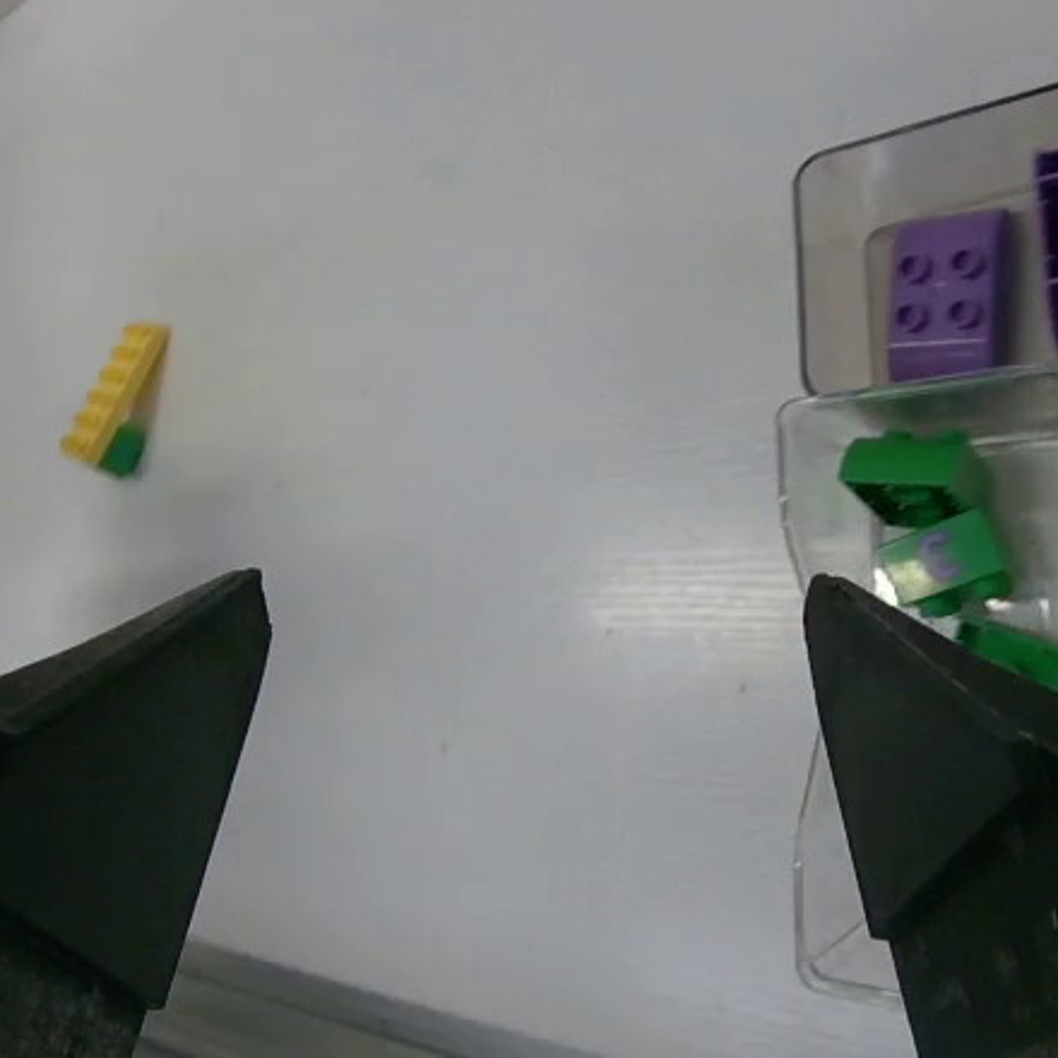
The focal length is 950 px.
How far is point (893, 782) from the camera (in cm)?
10.8
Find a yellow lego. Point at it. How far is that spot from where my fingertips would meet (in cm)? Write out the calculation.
Where the fingertips would meet: at (532, 595), depth ≈ 14.9 cm
Yellow lego: at (133, 359), depth ≈ 57.5 cm
Ahead = object depth - fingertip depth = 57.5 - 14.9 = 42.6 cm
Right of the fingertips ≈ -26.1 cm
Down from the fingertips ≈ -8.9 cm
Distance = √(ahead² + right² + down²) = √(42.6² + (-26.1)² + (-8.9)²) = 50.7 cm
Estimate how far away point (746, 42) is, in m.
0.372
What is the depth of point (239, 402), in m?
0.535
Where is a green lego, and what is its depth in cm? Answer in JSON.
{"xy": [914, 482], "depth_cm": 26.3}
